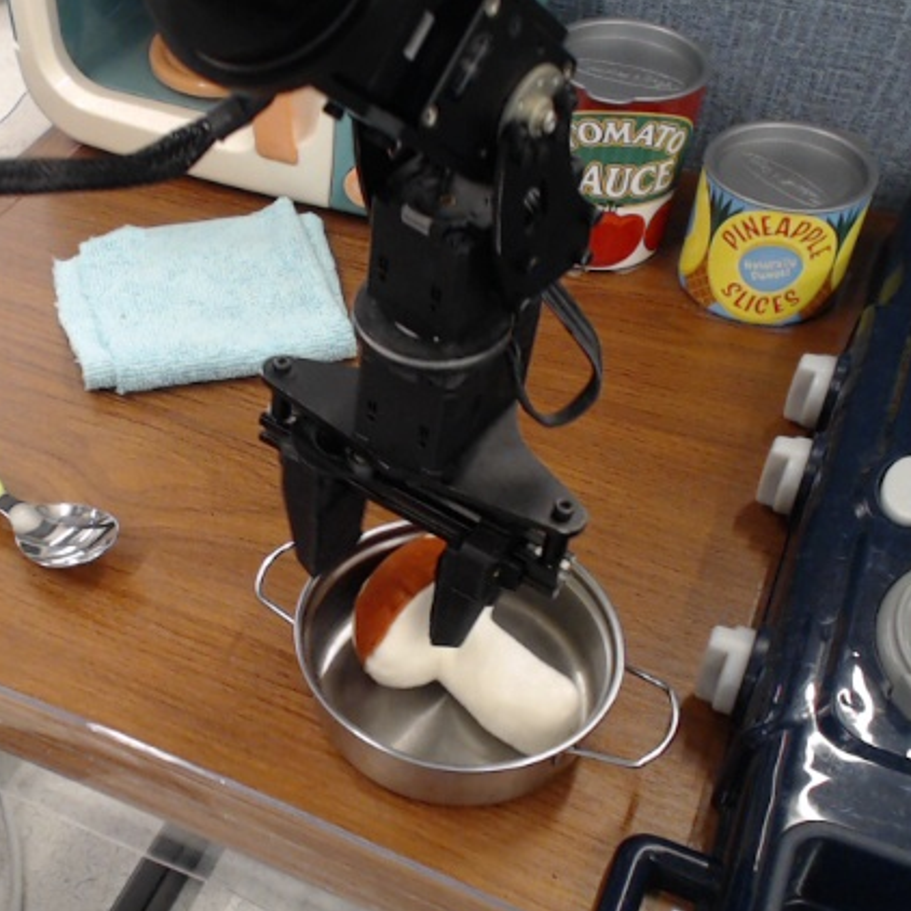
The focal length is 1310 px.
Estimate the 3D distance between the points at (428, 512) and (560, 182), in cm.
11.0
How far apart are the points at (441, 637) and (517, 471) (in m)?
0.061
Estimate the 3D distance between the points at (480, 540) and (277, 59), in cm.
17.2
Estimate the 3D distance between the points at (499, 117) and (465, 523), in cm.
13.1
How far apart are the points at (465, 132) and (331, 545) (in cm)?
17.2
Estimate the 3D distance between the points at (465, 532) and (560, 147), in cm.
11.6
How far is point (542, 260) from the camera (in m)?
0.302
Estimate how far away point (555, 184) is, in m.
0.286
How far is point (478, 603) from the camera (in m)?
0.363
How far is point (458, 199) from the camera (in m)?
0.298
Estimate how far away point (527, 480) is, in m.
0.348
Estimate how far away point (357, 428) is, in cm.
35.3
